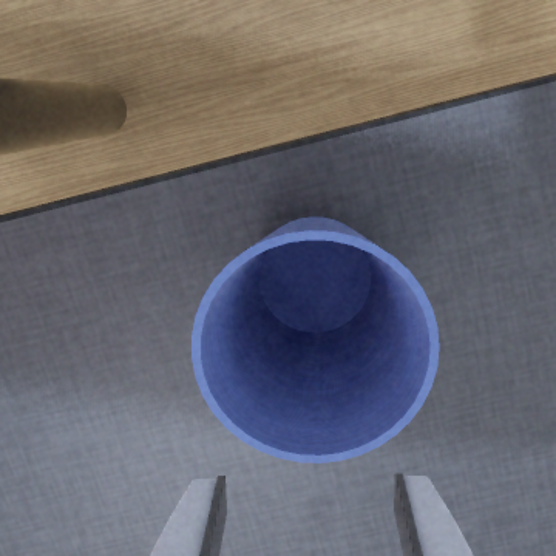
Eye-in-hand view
### Would you say the point at column 135, row 397 is left or right of the gripper?
1. left 2. right
1

### How far is the cup at column 315, row 343 laterally from where the fingertips are?
right 0.3 cm

### What is the depth gap between the gripper fingertips and the cup at column 315, row 343, along the approach direction only?
1. 16.4 cm 2. 67.1 cm 3. 33.2 cm 4. 135.6 cm
1

### Distance the end effector must still advance to come level with the point at column 135, row 397?
1. 11.6 cm 2. 18.0 cm
2

